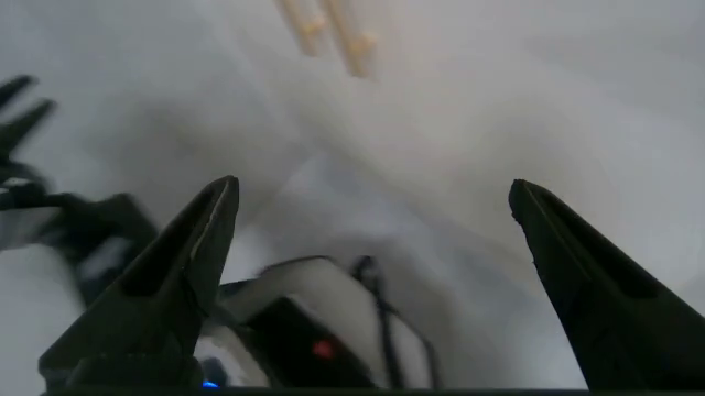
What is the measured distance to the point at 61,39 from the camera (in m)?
0.581

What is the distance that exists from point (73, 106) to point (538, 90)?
738mm

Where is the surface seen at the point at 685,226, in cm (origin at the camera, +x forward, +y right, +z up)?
(28.7, 27.0, -2.4)

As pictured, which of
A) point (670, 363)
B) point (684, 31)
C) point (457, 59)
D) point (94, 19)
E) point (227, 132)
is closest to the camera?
point (670, 363)

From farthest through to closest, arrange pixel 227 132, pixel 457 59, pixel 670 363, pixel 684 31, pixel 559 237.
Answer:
pixel 227 132, pixel 457 59, pixel 684 31, pixel 559 237, pixel 670 363

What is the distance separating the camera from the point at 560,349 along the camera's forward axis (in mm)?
647

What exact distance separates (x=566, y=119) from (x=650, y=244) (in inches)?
6.48

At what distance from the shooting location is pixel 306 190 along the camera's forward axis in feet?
3.381

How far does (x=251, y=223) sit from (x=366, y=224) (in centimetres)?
37.0

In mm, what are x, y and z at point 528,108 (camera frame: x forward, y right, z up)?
(303, 151, 74)

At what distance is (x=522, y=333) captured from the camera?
681 mm

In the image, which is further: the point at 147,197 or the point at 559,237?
the point at 147,197

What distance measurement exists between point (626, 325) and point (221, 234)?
0.096m

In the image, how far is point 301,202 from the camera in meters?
1.022

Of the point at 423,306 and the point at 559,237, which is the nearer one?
the point at 559,237

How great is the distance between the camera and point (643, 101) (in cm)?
22.3

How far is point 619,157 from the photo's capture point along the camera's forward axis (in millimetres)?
275

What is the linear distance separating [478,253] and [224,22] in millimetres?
685

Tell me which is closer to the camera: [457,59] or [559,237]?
[559,237]

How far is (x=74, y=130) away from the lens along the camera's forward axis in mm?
656

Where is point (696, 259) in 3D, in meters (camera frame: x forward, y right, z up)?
(0.310, 0.301, -0.055)

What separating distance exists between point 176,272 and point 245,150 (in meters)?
0.889

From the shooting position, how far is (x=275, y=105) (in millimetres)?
894
